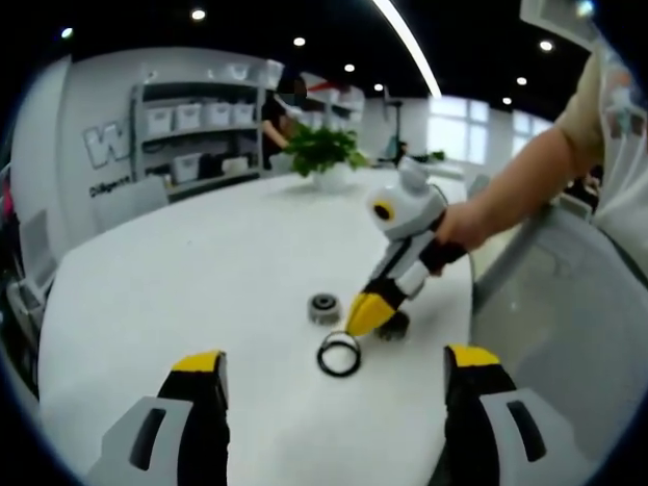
Input: Tell me how far it is between the surface at 228,150 and the surface at 423,80.
A: 2.34 m B: 4.47 m
Output: B
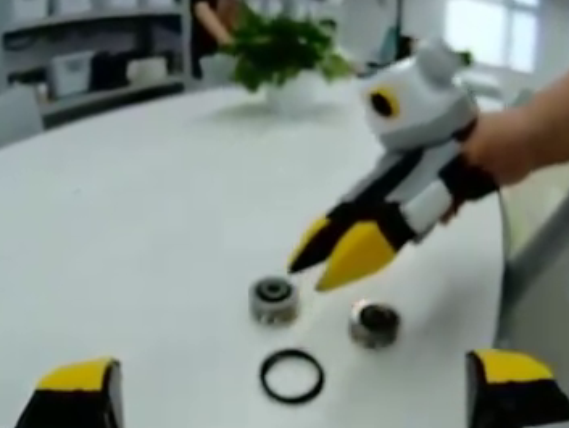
Input: Tell me how far it is between the surface at 292,159 and the surface at 45,360.
A: 1.56 m B: 0.50 m C: 0.89 m
Output: B
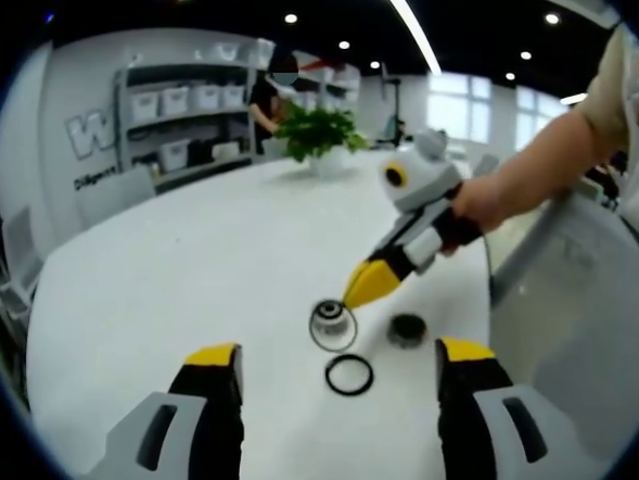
Input: Tell me how far it is between the surface at 263,421 and the surface at 322,373.
A: 0.08 m B: 0.16 m C: 0.34 m D: 0.04 m
Output: A
